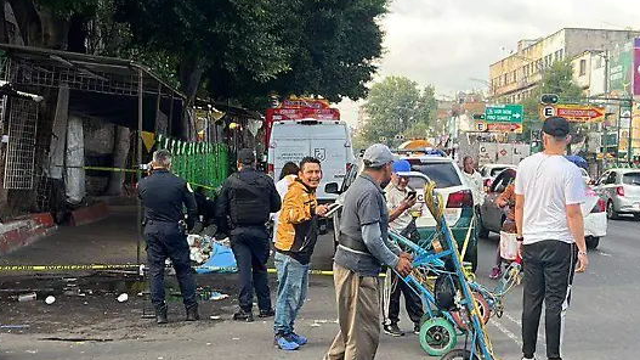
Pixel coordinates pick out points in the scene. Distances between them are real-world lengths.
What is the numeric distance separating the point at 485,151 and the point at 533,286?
46.5 m

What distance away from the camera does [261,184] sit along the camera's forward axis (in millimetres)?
10333

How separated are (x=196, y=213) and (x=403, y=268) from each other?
4.54 m

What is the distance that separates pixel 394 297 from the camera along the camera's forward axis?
944 centimetres

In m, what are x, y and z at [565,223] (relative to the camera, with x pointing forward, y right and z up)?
(7.21, 1.75, -0.31)

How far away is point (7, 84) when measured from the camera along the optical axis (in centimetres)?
1213

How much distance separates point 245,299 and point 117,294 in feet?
7.70

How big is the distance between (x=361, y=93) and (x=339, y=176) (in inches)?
730

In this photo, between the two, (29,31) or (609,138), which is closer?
(29,31)

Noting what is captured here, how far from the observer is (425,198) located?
288 inches

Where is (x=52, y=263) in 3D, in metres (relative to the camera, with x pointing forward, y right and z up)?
(14.22, -3.75, -1.17)

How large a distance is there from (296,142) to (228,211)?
9.15m

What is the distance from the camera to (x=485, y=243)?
64.0ft

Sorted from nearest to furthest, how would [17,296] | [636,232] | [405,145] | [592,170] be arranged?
[17,296]
[636,232]
[405,145]
[592,170]

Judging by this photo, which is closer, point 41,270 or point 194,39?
point 41,270

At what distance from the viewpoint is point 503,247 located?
384 inches

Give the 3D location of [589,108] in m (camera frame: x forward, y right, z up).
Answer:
(57.23, 15.32, 4.04)

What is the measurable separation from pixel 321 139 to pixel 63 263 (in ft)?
22.9

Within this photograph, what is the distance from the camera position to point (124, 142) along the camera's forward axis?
26846 millimetres

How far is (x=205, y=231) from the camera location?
64.7 ft

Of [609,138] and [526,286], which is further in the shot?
[609,138]

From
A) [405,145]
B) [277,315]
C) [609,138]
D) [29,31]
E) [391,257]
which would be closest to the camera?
[391,257]

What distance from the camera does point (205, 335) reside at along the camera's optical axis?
9864 millimetres
